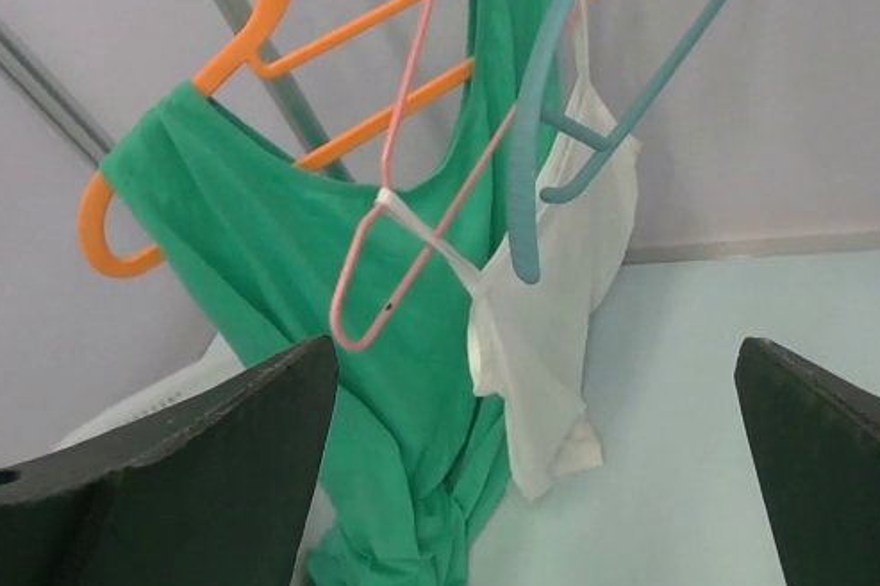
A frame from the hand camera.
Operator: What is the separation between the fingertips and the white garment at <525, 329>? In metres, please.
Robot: around 0.335 metres
